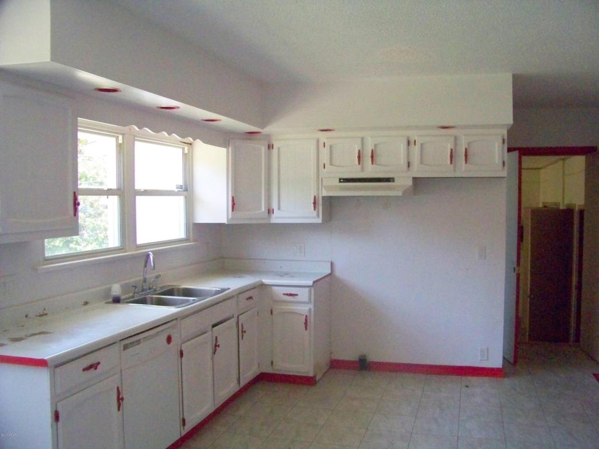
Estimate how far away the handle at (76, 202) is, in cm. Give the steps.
Edge pixels: (76, 191), (76, 217)
Actual span ≈ 13.3 cm
Span in pixels = 217 - 191 = 26 px
Focal length ≈ 570 px
Depth = focal length * actual span / span in pixels = 570 * 13.3 / 26 = 291.6 cm
